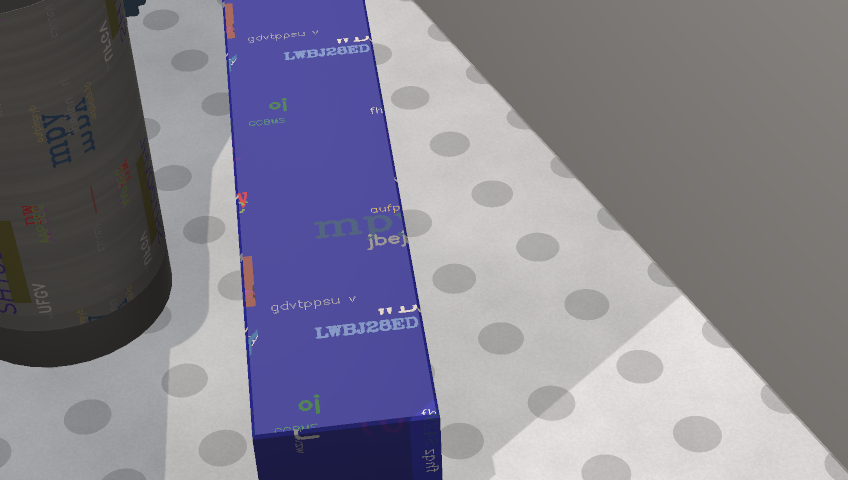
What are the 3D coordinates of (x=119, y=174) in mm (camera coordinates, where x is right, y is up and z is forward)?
(-83, 18, 468)

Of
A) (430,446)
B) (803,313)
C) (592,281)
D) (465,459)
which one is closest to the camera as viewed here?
(430,446)

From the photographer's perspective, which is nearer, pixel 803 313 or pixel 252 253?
pixel 252 253

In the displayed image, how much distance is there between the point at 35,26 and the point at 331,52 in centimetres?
13.6

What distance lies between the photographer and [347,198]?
48.6cm

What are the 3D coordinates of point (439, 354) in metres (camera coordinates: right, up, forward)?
(0.004, -0.033, 0.494)

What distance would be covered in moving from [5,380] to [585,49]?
0.649 meters

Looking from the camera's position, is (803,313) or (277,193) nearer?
(277,193)

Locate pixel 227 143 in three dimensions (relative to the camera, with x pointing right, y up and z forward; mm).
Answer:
(-66, 32, 571)

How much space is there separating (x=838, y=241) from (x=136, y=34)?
424 mm

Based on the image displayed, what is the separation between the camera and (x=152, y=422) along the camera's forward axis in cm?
47.8

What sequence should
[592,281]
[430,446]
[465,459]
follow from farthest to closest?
[592,281] → [465,459] → [430,446]

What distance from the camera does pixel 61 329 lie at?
1.596 feet

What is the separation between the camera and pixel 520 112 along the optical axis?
1206 millimetres

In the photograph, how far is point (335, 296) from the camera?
0.456 meters

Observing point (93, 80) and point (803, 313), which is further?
point (803, 313)

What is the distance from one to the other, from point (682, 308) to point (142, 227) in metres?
0.160

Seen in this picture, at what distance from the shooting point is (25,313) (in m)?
0.481

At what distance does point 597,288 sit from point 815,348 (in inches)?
18.30

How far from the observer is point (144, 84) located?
0.597 metres

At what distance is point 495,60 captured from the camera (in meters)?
1.215

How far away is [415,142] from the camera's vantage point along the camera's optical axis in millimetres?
568

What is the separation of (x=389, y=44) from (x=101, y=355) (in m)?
0.173
